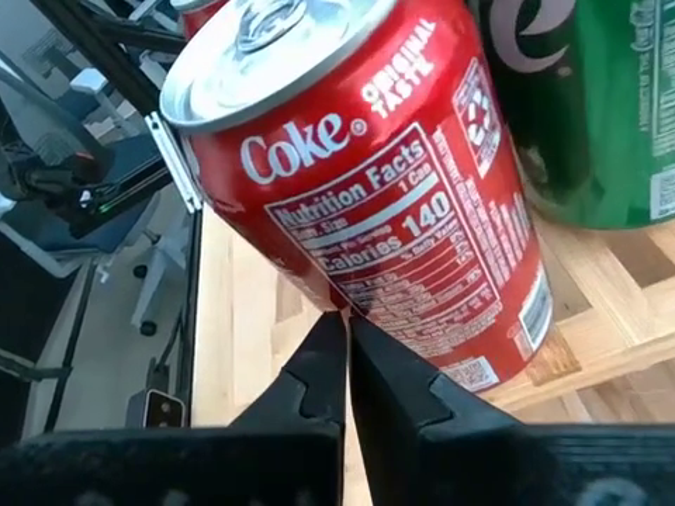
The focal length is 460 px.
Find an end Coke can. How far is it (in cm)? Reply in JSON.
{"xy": [367, 197], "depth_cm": 7.9}
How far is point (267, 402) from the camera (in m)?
0.063
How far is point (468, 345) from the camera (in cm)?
11.8
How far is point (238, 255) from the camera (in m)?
0.549
